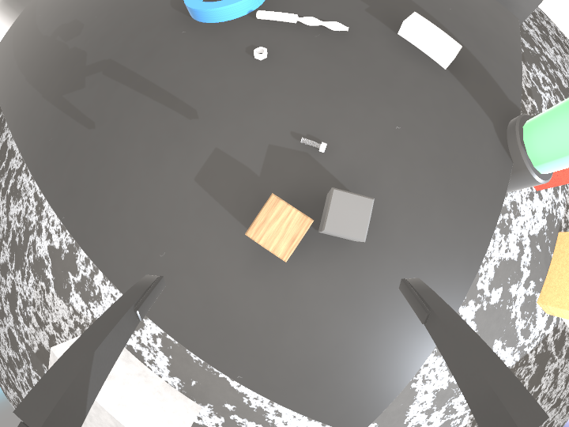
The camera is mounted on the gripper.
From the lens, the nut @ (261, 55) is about 208 mm away.
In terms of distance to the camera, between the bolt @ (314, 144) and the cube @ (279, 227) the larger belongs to the bolt.
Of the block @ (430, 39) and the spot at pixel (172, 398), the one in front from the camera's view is the block @ (430, 39).
